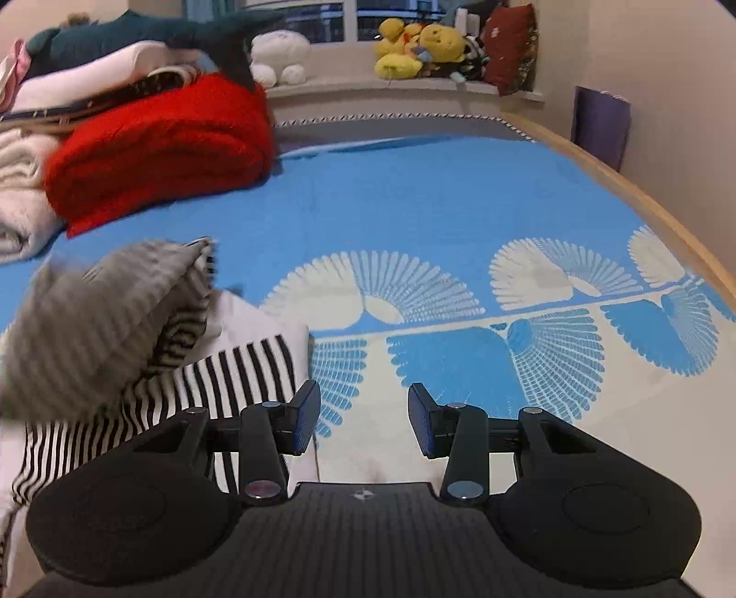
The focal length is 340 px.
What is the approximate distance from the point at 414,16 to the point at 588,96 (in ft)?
3.56

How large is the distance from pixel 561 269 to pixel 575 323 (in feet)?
0.36

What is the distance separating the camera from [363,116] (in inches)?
40.29

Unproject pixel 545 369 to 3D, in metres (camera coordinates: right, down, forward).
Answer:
(0.192, 0.064, 0.327)

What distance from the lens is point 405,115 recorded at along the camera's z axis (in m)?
1.03

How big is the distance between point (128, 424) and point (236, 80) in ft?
2.55

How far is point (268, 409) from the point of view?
3.73 inches

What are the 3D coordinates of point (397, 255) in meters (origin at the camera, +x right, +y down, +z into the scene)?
(0.045, -0.074, 0.475)

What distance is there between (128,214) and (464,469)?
84.2cm

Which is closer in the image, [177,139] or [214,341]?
[214,341]

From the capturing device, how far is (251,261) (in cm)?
48.1

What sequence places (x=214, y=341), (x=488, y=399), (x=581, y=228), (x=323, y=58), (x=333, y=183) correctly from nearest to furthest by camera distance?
(x=488, y=399)
(x=214, y=341)
(x=581, y=228)
(x=333, y=183)
(x=323, y=58)

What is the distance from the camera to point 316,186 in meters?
0.65

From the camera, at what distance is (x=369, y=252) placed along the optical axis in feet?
1.58

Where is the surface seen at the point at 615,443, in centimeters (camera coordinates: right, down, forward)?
(24.5, 13.3, 25.3)

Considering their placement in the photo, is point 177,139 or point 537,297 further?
point 177,139

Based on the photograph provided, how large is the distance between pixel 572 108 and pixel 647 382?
1040 mm

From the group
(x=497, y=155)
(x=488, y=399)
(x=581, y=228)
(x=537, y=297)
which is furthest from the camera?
(x=497, y=155)

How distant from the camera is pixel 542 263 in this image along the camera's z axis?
45.5cm

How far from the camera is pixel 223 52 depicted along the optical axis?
59.6 centimetres

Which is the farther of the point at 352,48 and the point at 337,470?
the point at 352,48

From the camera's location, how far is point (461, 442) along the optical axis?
0.08 meters

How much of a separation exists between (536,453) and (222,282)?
1.496ft
